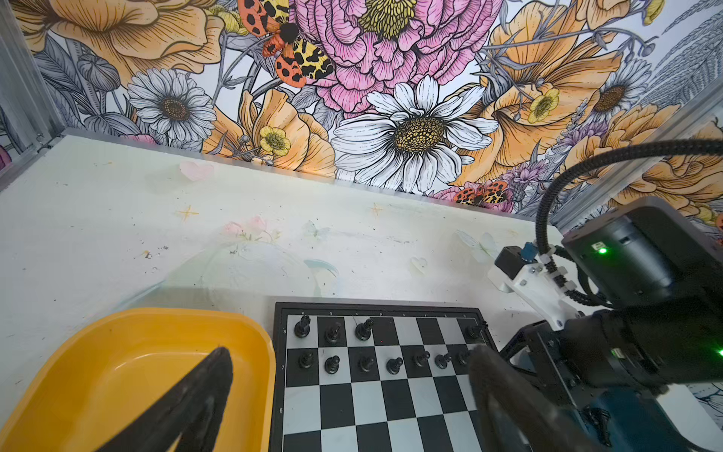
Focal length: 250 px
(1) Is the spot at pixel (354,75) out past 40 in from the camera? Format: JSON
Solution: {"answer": false}
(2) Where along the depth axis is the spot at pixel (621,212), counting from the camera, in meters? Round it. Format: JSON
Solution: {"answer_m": 0.20}
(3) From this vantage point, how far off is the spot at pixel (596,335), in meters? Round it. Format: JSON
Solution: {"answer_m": 0.23}
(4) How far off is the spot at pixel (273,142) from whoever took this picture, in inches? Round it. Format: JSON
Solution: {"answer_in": 20}
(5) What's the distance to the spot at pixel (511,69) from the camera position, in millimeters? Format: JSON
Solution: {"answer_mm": 459}
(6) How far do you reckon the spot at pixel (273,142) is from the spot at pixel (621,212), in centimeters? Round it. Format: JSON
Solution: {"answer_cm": 50}
